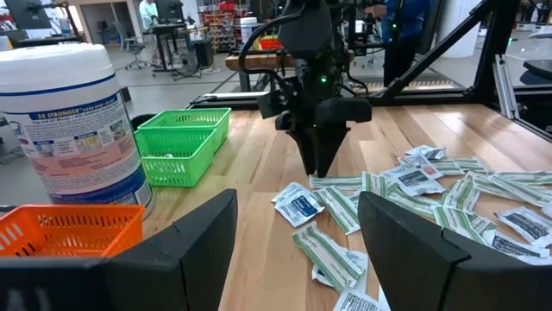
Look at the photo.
### Would cropping away the right half of the photo leave the green bin located at (x=177, y=148) in it?
yes

### After a vertical flip of this frame, where would the green bin located at (x=177, y=148) appear: right or left?
left

